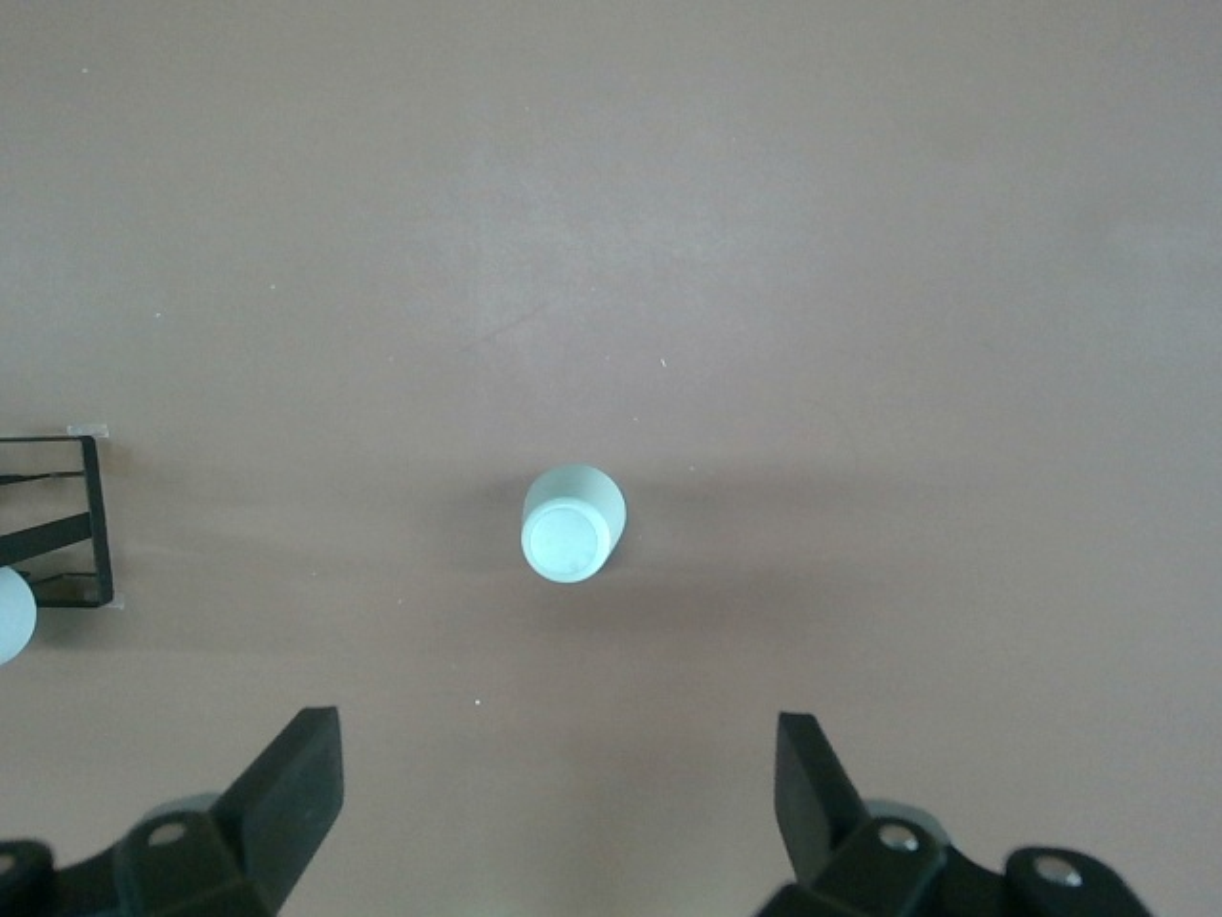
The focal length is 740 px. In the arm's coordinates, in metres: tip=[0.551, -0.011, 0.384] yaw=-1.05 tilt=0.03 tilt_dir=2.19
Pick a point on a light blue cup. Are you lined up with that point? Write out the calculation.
Light blue cup: at (575, 514)
Where the gripper would land: (609, 484)
Error right in the image ≈ -0.020 m
Error up in the image ≈ -0.008 m
Image right, in the arm's axes = (cos(yaw), sin(yaw)) = (cos(-1.05), sin(-1.05)) = (0.498, -0.867)
Image up, in the arm's axes = (-sin(yaw), cos(yaw)) = (0.867, 0.498)
Move = error right * image right + error up * image up = -0.020 * (0.498, -0.867) + (-0.008) * (0.867, 0.498) = (-0.017, 0.013) m
New position = tip + move = (0.551, -0.011) + (-0.017, 0.013) = (0.534, 0.002) m
Distance to move = sqrt((-0.017)^2 + 0.013^2) = 0.021 m
Lined up (within 0.02 m)? 0.021 >= 0.02, so no
